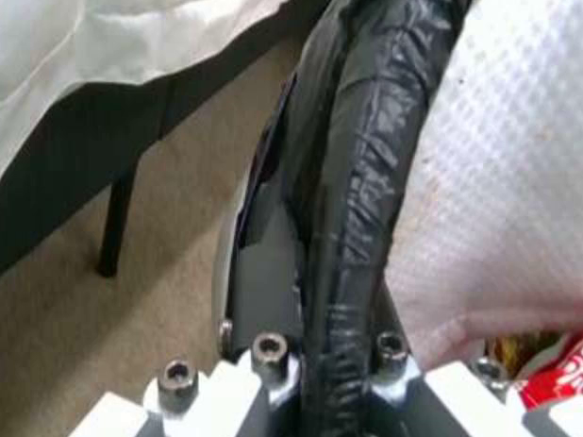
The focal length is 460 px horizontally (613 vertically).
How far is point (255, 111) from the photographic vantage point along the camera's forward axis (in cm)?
94.0

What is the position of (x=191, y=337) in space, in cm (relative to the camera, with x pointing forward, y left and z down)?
(60.3, 13.5, 12.0)

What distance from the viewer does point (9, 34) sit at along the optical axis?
149 millimetres

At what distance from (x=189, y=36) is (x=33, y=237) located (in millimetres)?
181

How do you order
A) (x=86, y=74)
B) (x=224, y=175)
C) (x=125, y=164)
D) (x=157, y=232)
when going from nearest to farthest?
(x=86, y=74), (x=125, y=164), (x=157, y=232), (x=224, y=175)

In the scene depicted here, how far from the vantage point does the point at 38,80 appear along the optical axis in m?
0.19

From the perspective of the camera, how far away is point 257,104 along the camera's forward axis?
95.9 centimetres

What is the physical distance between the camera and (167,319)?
60.1cm

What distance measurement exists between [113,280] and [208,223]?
177 mm

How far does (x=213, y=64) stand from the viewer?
0.51 metres

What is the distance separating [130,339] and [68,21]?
16.87 inches

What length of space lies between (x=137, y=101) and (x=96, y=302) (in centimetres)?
26.3

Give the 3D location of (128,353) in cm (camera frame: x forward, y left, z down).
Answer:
(55.1, 20.2, 12.5)

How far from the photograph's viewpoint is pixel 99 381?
1.696 ft

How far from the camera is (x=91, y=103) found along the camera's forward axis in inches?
12.78

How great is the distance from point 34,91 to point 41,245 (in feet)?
1.45

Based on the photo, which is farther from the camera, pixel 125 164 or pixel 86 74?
pixel 125 164

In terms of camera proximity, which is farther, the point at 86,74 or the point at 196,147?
the point at 196,147

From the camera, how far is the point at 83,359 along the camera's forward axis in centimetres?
52.0

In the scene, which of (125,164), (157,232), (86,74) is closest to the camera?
(86,74)

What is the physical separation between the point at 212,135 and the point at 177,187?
138 mm

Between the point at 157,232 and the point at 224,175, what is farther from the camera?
the point at 224,175

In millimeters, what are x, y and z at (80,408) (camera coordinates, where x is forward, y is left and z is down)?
(493, 237, 160)
